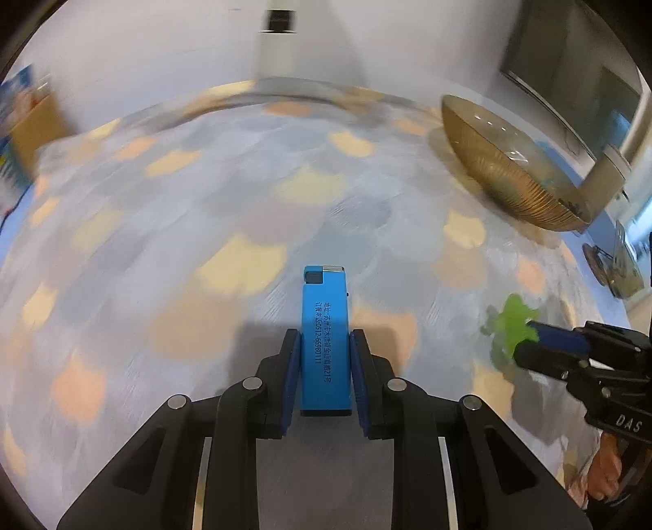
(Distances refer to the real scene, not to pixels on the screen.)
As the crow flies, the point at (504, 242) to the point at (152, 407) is 12.4 inches.
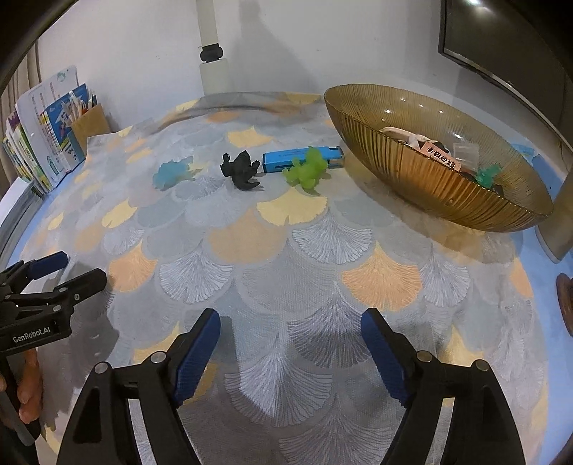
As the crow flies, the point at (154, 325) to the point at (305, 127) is 11.2 inches.
